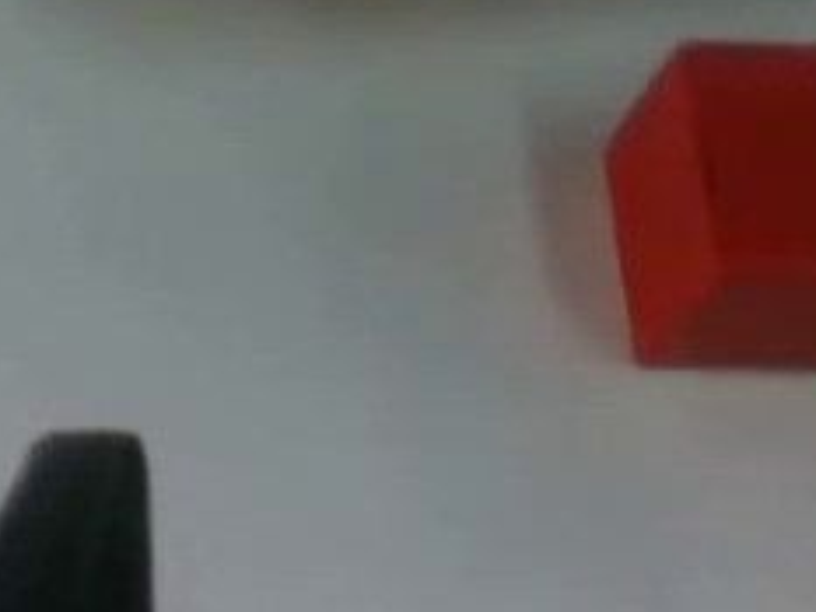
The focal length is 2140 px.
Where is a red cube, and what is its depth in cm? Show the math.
Pixel: (782, 180)
Edge pixels: (794, 47), (794, 365)
Size in pixels = 365 - 47 = 318 px
Real size ≈ 6.2 cm
Distance = focal length * real size / size in pixels = 2140 * 6.2 / 318 = 41.7 cm
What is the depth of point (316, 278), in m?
0.423
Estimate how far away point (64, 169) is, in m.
0.429
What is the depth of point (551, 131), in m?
0.447
